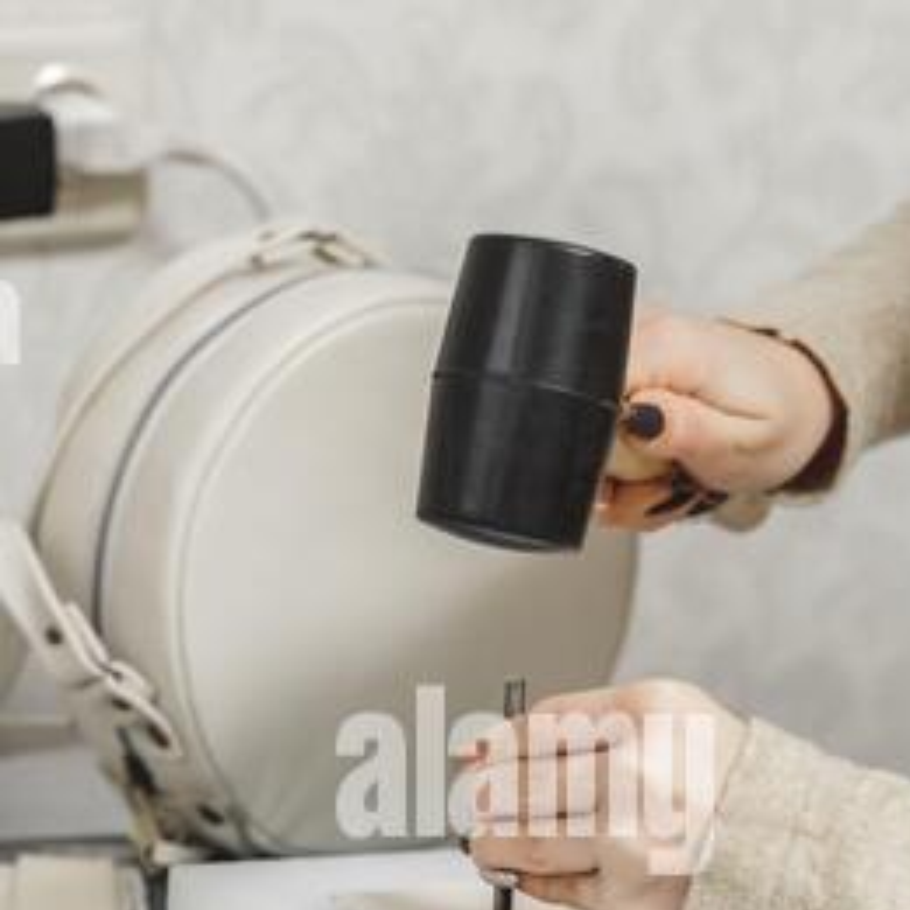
How much distance separates the camera from the handbag strap at (187, 288)? Tell me briefly. Estimated at 1.70 m.
